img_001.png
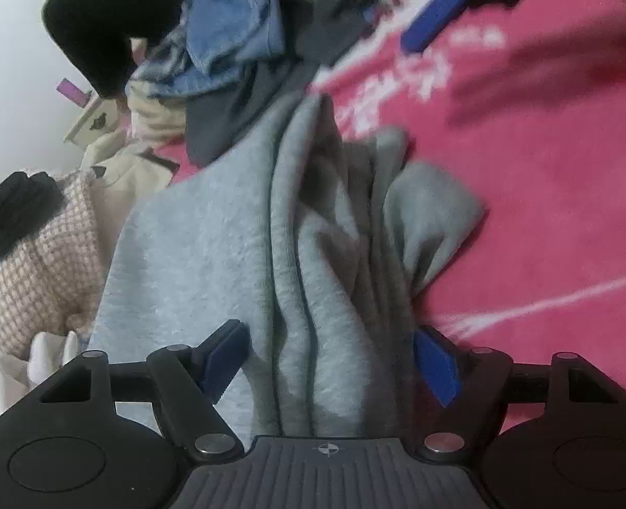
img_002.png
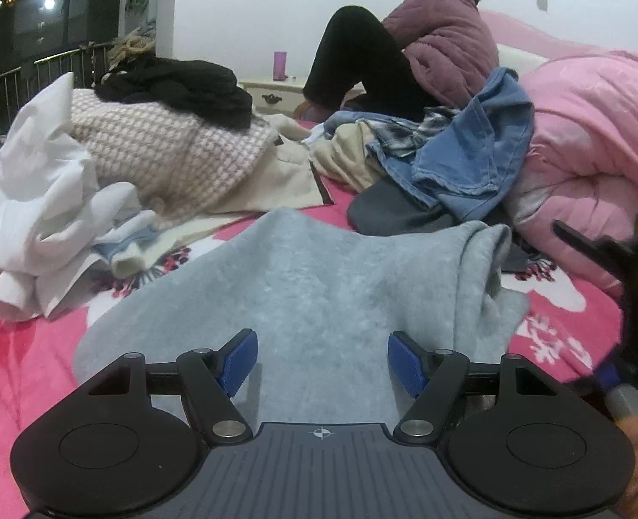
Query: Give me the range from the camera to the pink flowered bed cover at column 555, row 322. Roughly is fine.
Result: 26 centimeters
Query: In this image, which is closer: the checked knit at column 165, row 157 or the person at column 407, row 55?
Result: the checked knit
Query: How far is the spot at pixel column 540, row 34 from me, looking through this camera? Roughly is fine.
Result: 77 centimeters
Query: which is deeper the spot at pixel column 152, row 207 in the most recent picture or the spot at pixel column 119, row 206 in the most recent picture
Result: the spot at pixel column 152, row 207 in the most recent picture
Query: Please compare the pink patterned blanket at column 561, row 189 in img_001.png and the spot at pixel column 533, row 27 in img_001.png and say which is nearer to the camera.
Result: the pink patterned blanket at column 561, row 189 in img_001.png
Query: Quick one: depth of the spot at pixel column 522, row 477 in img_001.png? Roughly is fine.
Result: 5 centimeters
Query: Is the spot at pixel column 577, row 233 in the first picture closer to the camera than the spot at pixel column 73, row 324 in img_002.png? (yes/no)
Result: yes
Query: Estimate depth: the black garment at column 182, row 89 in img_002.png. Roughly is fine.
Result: 33 centimeters
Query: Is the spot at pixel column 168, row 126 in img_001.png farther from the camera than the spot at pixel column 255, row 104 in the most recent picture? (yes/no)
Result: no
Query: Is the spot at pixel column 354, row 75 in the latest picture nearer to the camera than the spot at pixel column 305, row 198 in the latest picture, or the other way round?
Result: the spot at pixel column 305, row 198 in the latest picture
